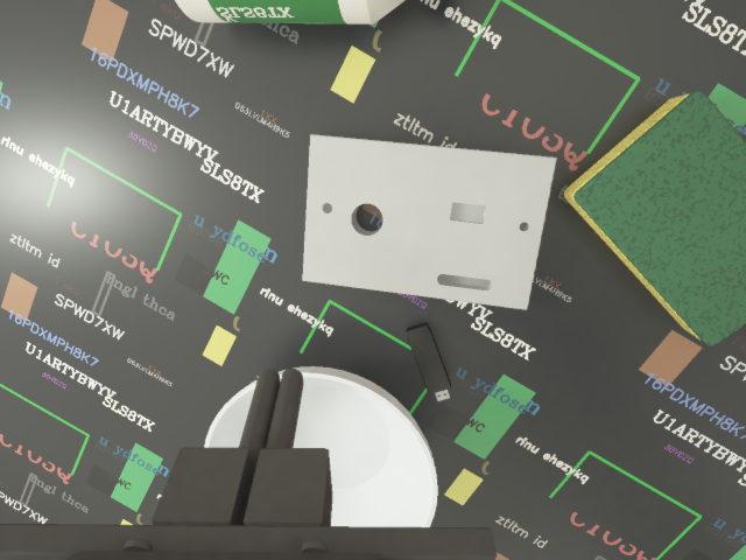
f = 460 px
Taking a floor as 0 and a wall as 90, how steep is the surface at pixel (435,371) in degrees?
0°

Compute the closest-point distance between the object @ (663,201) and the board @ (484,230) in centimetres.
1 centimeter

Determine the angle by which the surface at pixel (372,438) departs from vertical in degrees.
90°

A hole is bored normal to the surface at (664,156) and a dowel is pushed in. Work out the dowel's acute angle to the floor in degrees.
90°

